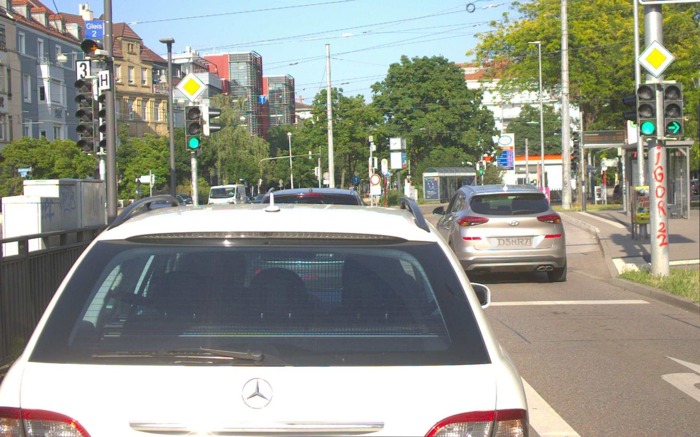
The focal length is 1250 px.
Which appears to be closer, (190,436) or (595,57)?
(190,436)

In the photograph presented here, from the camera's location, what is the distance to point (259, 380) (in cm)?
350

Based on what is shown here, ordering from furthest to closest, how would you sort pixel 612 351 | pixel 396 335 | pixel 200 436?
1. pixel 612 351
2. pixel 396 335
3. pixel 200 436

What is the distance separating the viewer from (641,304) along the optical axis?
16.8 metres

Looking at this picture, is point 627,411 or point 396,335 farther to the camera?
point 627,411

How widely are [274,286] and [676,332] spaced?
1062 cm

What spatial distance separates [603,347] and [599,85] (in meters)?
57.2

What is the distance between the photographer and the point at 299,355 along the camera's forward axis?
3.57 meters

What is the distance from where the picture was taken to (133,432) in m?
3.47

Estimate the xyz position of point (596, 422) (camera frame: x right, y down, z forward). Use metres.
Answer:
(1.68, 1.40, 8.45)

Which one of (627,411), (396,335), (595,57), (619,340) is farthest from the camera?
(595,57)

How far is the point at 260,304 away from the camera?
364 centimetres

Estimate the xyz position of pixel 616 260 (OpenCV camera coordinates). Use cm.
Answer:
(537, 93, 2493)

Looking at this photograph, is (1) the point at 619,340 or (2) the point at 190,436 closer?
(2) the point at 190,436

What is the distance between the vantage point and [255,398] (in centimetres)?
349

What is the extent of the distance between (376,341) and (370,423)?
711 mm

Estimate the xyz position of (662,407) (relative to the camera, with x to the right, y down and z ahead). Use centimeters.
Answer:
(228, 140, 905)

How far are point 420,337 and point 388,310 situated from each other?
123 millimetres

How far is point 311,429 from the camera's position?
3489 mm

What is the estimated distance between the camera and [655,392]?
31.6ft

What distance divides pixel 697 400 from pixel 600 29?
60.2 m

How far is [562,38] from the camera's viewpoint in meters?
67.4

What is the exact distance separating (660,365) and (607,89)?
2489 inches
